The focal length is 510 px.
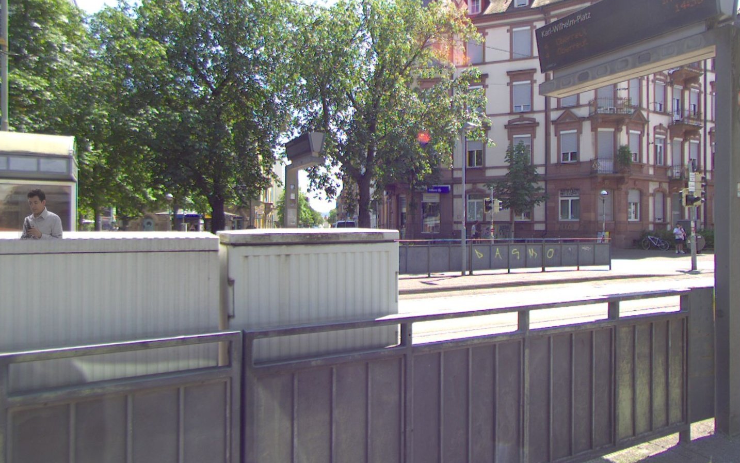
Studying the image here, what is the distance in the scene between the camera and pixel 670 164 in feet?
116

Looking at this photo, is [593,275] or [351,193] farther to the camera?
[351,193]

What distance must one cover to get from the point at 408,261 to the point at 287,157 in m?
4.19

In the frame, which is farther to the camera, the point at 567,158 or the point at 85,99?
the point at 567,158

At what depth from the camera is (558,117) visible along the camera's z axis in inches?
1304

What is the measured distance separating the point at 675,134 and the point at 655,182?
415cm

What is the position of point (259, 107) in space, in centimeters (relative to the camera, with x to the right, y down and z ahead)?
(-467, -508, 2183)

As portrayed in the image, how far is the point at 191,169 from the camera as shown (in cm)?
2002

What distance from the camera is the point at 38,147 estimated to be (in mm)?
8763

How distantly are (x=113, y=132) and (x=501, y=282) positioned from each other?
51.2 ft

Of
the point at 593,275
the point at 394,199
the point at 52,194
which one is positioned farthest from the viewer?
the point at 394,199

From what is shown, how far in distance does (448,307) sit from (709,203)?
5.90m

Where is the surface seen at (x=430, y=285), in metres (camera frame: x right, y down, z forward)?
(1.41, 1.19, 11.62)

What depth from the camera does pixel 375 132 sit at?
24.5 metres

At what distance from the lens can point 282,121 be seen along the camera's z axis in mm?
22184

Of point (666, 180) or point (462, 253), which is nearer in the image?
point (462, 253)

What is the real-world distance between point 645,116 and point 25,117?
114ft

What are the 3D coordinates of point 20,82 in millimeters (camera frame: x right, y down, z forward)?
(-13240, -5443, 19965)

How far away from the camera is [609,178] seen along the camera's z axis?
32.2 m

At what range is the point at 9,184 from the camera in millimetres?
9620

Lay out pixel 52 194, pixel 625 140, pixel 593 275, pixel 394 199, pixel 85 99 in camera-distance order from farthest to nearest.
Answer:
pixel 394 199 > pixel 625 140 > pixel 85 99 > pixel 593 275 > pixel 52 194

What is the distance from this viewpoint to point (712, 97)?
333 cm

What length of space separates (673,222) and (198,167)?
26643 millimetres
